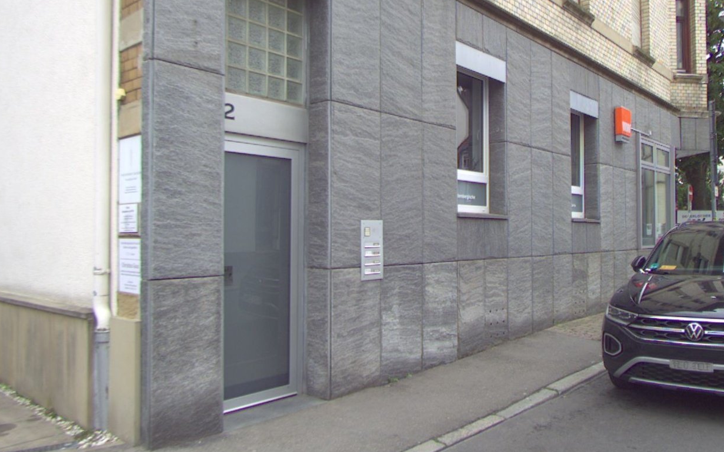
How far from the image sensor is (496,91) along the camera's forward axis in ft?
24.3

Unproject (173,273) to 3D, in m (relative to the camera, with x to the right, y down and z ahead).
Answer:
(-1.28, 0.31, 4.08)

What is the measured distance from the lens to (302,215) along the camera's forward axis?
5361mm

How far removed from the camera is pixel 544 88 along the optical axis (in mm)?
8012

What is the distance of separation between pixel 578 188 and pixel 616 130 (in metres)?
1.44

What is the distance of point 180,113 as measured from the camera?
4124 mm

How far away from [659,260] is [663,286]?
1028 mm

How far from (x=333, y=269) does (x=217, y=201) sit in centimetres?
115

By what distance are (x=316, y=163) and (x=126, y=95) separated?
1635 millimetres

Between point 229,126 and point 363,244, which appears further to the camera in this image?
point 363,244

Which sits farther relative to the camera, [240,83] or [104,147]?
[240,83]

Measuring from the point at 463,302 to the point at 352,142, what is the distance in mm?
2334

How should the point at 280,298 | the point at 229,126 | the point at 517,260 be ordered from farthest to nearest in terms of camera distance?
the point at 517,260 > the point at 280,298 > the point at 229,126

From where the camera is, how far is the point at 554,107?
323 inches

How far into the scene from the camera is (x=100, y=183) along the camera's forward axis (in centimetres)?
437

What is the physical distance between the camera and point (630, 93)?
34.4 feet

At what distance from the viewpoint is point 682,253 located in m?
6.64

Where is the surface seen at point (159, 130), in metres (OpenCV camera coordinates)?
(-1.36, -0.62, 4.02)

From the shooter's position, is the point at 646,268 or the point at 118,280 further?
the point at 646,268

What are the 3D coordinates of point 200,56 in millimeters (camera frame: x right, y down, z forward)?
(-1154, -1182, 4273)

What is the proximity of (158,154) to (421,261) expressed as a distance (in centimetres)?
293

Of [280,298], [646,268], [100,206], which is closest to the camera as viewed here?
[100,206]

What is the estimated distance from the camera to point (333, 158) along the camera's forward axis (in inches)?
205
